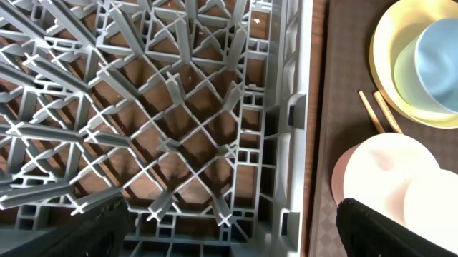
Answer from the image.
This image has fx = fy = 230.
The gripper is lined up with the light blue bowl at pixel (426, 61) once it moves 26.3 centimeters to the right and 1.8 centimeters up.
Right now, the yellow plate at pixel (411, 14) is 38.5 centimeters from the gripper tips.
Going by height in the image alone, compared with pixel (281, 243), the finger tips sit higher.
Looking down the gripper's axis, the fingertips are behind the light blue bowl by 24.8 centimeters.
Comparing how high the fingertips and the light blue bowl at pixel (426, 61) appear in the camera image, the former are lower.
